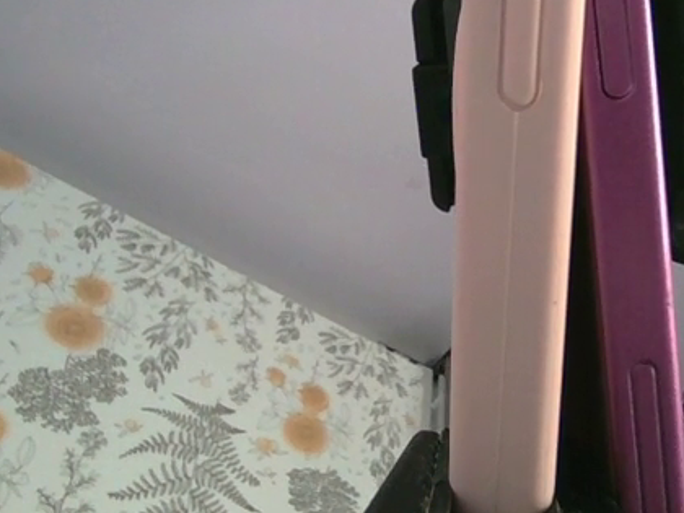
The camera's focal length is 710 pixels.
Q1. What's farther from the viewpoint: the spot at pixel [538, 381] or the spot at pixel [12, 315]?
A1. the spot at pixel [12, 315]

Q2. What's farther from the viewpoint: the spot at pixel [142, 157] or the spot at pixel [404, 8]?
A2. the spot at pixel [142, 157]

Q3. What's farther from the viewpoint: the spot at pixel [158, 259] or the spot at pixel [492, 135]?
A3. the spot at pixel [158, 259]

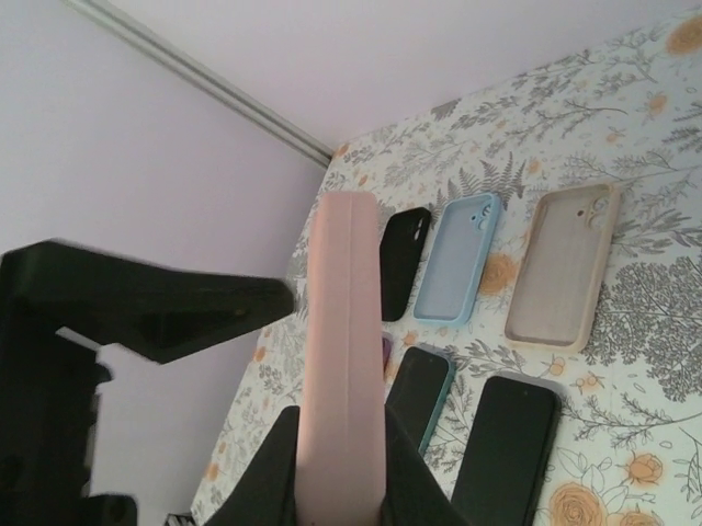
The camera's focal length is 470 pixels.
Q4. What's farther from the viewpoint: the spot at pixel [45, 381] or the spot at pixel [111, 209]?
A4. the spot at pixel [111, 209]

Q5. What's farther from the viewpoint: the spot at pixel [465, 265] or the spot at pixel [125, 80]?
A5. the spot at pixel [125, 80]

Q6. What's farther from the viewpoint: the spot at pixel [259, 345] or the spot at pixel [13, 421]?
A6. the spot at pixel [259, 345]

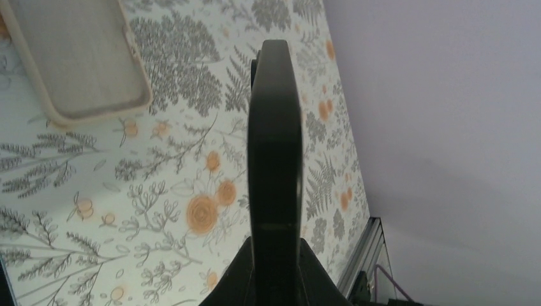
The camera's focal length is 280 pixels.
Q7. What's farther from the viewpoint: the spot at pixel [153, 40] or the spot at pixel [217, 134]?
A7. the spot at pixel [217, 134]

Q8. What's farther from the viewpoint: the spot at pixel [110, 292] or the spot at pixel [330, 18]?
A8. the spot at pixel [330, 18]

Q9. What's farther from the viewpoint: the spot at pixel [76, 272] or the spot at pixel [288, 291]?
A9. the spot at pixel [76, 272]

